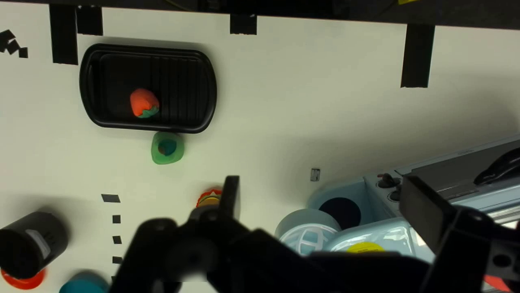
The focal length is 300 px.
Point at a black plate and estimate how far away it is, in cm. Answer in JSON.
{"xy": [186, 87], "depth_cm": 56.9}
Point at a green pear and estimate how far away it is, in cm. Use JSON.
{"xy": [168, 148], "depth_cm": 53.4}
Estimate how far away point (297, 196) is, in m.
0.621
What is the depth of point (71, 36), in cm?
56.6
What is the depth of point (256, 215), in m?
0.636
